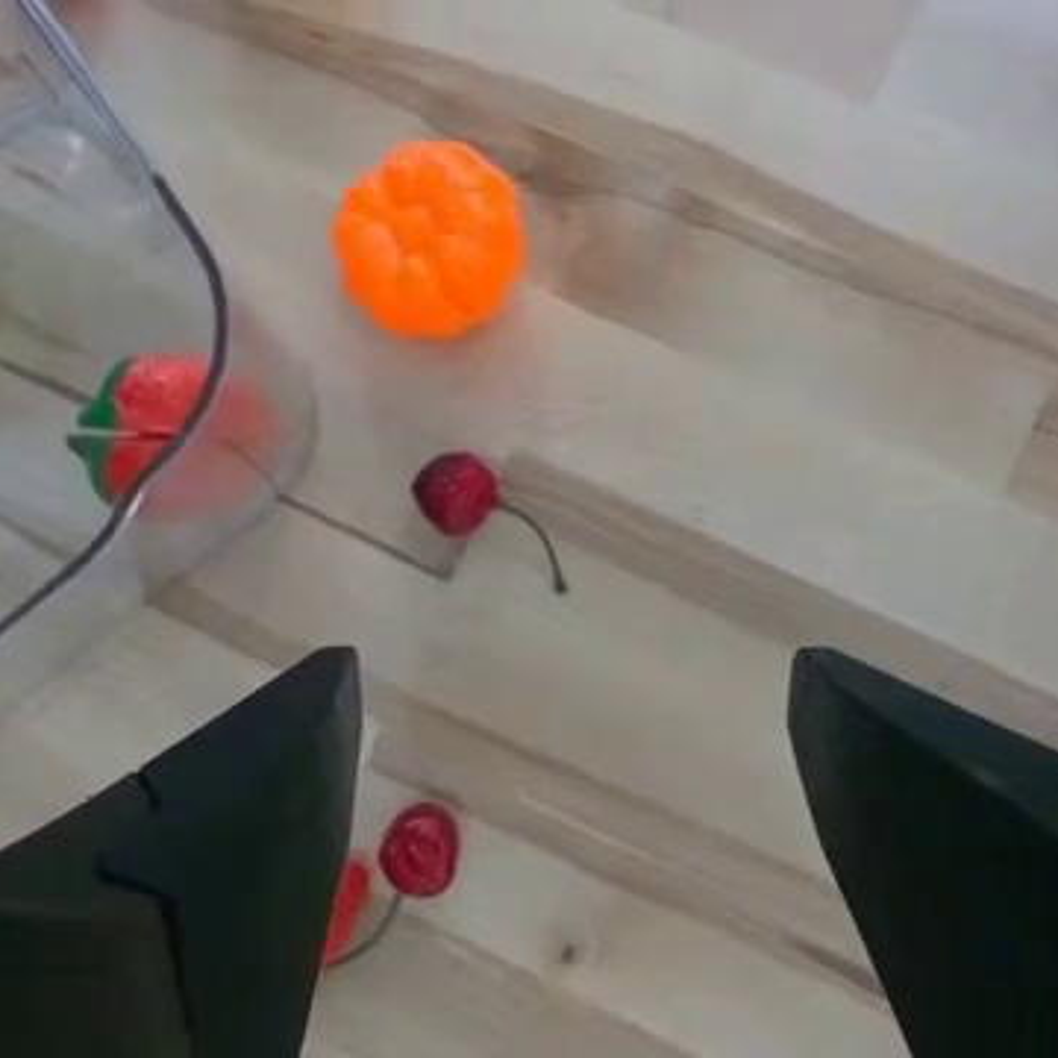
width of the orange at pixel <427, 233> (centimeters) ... 4.9
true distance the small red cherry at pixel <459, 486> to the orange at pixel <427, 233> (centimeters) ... 6.6
